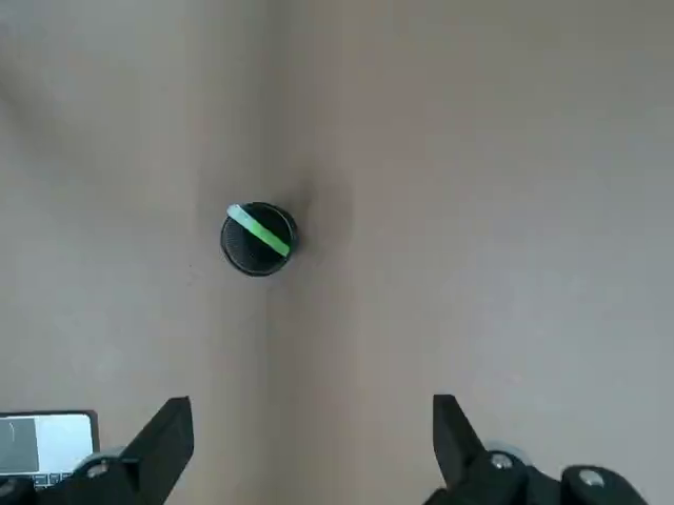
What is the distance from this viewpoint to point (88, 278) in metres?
0.602

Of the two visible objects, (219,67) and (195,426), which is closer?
(219,67)

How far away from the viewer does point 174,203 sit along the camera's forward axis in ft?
1.930

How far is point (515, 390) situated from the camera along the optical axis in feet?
1.938

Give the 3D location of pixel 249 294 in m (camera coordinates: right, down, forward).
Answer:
(-0.130, 0.058, 0.595)

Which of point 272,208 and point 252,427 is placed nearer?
point 272,208

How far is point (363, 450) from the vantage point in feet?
1.991

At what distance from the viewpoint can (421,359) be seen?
0.592m

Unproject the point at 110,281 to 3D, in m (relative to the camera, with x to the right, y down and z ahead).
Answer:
(-0.339, 0.040, 0.601)

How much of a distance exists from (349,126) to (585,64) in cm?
32.8

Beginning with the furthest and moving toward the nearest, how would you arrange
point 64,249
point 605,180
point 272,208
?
point 64,249 > point 605,180 > point 272,208

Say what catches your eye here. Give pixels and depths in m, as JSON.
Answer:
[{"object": "pen", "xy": [259, 228], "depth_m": 0.505}]

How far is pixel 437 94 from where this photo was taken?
559 millimetres

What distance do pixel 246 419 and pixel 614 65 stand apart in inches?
28.24

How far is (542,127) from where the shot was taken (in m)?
0.556

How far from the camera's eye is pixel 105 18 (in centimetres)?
56.9

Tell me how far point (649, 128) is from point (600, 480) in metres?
0.629

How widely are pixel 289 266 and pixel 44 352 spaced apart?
0.398 m
